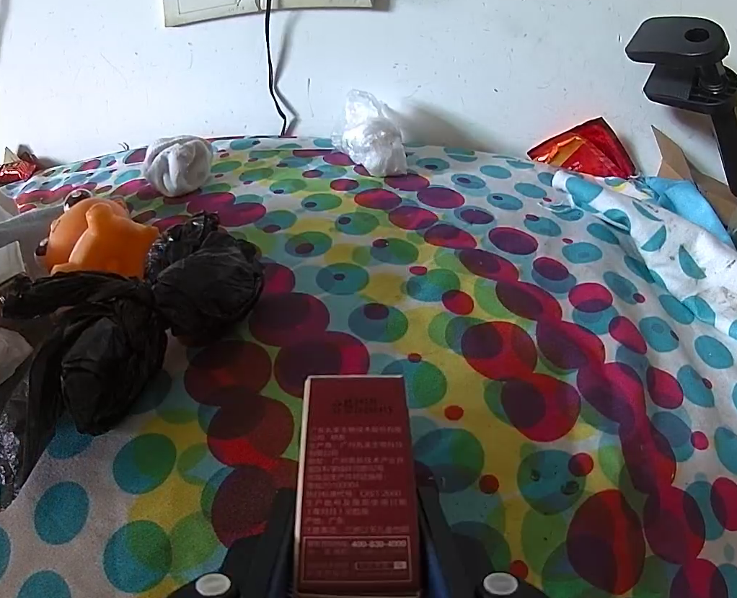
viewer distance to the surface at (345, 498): 9.4 cm
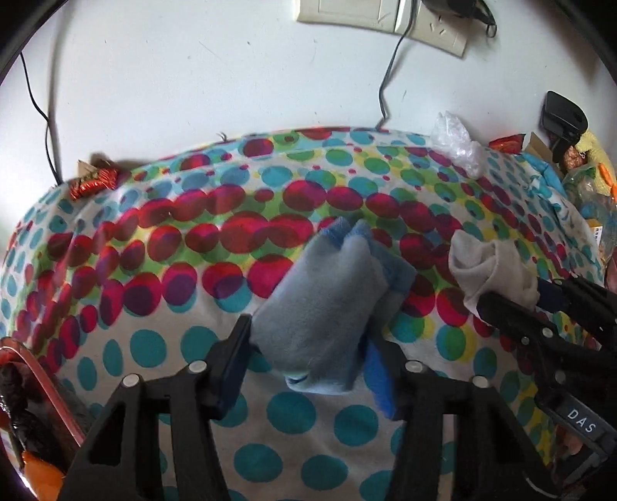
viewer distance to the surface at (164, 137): 18.0 cm
